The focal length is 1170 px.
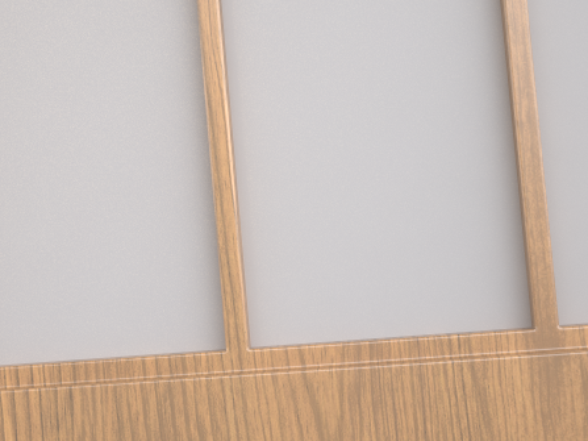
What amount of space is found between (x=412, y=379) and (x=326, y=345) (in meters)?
0.04

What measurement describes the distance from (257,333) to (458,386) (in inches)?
132

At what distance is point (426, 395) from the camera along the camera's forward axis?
0.50m

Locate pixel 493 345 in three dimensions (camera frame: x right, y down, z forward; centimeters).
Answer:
(8, 5, 51)

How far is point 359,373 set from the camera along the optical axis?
503mm

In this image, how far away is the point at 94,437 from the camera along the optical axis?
0.51 m

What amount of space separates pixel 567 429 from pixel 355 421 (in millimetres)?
87

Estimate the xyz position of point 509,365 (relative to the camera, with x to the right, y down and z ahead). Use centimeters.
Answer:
(9, 6, 50)

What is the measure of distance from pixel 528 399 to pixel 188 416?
5.7 inches

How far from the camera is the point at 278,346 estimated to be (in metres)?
0.52

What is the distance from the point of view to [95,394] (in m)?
0.51

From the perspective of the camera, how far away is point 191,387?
509 millimetres

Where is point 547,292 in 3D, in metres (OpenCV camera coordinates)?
(0.11, 0.03, 0.51)

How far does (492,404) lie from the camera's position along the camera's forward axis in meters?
0.50

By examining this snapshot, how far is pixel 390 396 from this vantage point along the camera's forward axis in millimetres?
503

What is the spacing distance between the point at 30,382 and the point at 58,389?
17 mm

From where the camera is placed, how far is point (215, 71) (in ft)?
1.70

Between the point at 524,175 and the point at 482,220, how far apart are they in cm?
326
